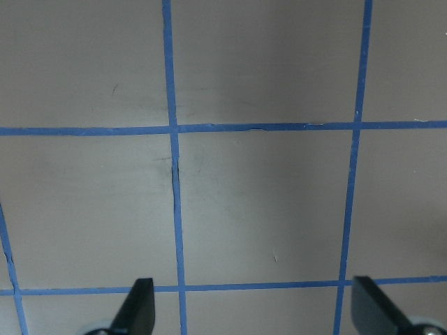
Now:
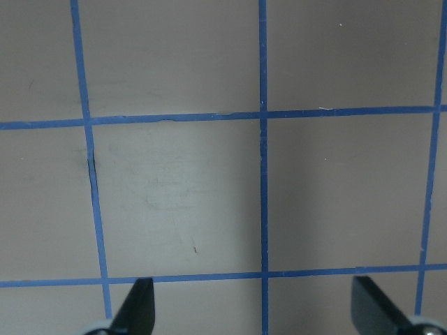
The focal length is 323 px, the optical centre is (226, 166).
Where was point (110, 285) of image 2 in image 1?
[186, 293]
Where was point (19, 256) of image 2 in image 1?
[95, 264]
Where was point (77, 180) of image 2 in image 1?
[159, 189]
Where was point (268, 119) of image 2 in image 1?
[361, 130]
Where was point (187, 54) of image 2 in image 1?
[284, 60]
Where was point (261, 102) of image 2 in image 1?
[356, 112]
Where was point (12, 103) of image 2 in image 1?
[94, 108]
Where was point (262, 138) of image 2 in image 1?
[353, 149]
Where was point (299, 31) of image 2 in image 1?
[402, 39]
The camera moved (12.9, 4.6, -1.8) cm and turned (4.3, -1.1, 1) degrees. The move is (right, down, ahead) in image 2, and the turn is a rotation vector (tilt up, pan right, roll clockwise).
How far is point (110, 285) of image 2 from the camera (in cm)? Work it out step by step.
In image 1: (186, 293)
Lens distortion: small
Corrected for the turn = (186, 293) rotated by (-4.3, 1.1, -1) degrees = (194, 322)
Shift in x = 194 - 110 = 84 px
Pixels from centre = 194 - 226 = -32 px
Depth = (focal length * move right - pixels from centre * move ahead) / shift = (323 * 12.9 - (-32) * (-1.8)) / 84 = (4166.7 - 57.6) / 84 = 4109.1 / 84 = 48.9 cm
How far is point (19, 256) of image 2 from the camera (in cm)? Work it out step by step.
In image 1: (95, 264)
Lens distortion: small
Corrected for the turn = (95, 264) rotated by (-4.3, 1.1, -1) degrees = (101, 293)
Shift in x = 101 - 19 = 82 px
Pixels from centre = 101 - 226 = -125 px
Depth = (focal length * move right - pixels from centre * move ahead) / shift = (323 * 12.9 - (-125) * (-1.8)) / 82 = (4166.7 - 225) / 82 = 3941.7 / 82 = 48.1 cm
